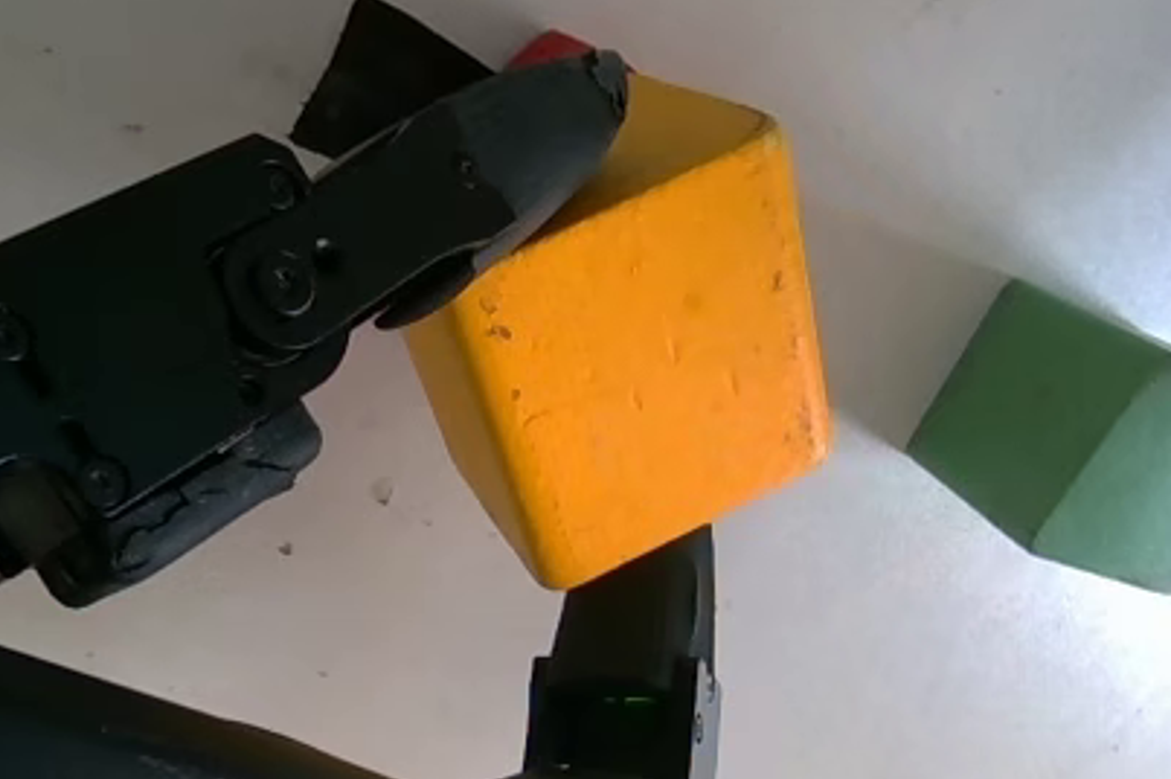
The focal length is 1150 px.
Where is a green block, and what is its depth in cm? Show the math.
Pixel: (1096, 443)
Opposite edges: (1052, 556), (1149, 342)
Size in pixels = √((1149 − 1052)² + (556 − 342)²) = 235 px
True size ≈ 4.5 cm
Distance = focal length × true size / size in pixels = 1150 × 4.5 / 235 = 22.0 cm
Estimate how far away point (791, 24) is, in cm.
21.6
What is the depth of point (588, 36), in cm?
20.9
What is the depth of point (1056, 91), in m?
0.23
